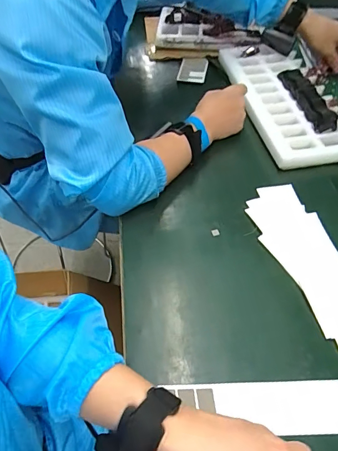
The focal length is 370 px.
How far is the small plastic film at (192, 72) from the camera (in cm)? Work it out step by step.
Endpoints: (178, 71), (207, 71)
Real size ~ 6.4 cm
Size in pixels = 207 - 178 = 29 px
Depth = focal length * real size / size in pixels = 370 * 6.4 / 29 = 81.7 cm
